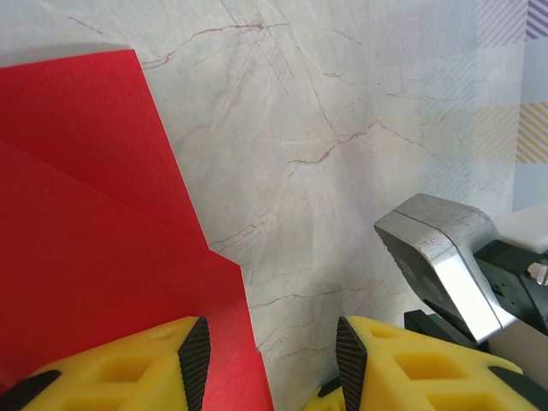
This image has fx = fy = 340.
### Estimate how far from the lens the red paper at (x=95, y=257) is.
2.9 inches

### Say the depth of the point at (x=525, y=237).
3.6 inches

### how far between the red paper at (x=95, y=257) and the point at (x=151, y=202)
0.7 inches

### Seen from the camera, which is farther off, the point at (x=175, y=396) or the point at (x=218, y=253)?
the point at (x=218, y=253)

### what is distance of the point at (x=461, y=191) to the camera
11.1 inches

### Estimate the distance between the camera and the point at (x=92, y=322).
2.9 inches

### How far are the point at (x=175, y=396) and the point at (x=139, y=357) from each other?
0.4 inches

